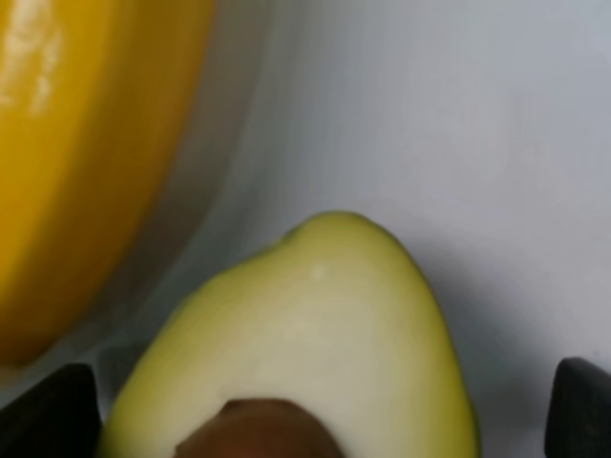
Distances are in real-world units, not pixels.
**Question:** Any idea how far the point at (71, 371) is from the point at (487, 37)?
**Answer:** 0.101 m

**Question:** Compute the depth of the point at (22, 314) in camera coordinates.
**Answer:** 0.087 m

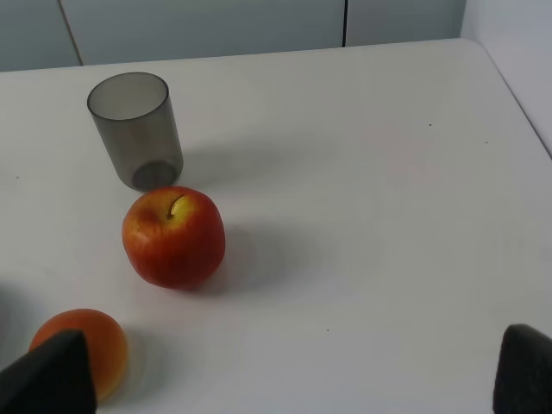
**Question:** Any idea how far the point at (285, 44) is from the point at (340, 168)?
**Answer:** 0.335 m

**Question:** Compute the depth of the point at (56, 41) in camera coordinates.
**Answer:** 0.775 m

